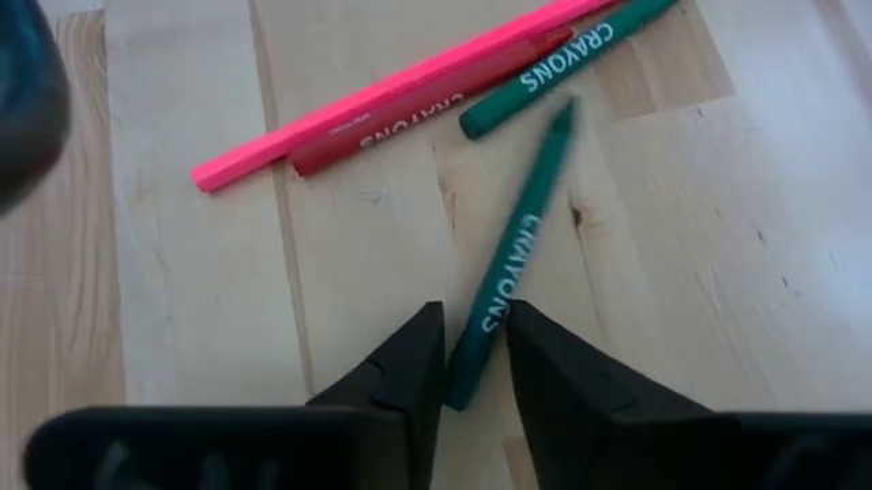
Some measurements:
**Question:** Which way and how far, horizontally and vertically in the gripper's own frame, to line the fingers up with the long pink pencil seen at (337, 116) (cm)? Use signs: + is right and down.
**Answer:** -3.6, -4.9

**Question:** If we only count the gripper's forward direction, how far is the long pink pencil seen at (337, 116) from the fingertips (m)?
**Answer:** 0.019

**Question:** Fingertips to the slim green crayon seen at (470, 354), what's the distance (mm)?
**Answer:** 13

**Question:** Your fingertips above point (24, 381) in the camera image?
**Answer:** yes

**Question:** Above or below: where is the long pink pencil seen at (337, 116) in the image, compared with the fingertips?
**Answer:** above

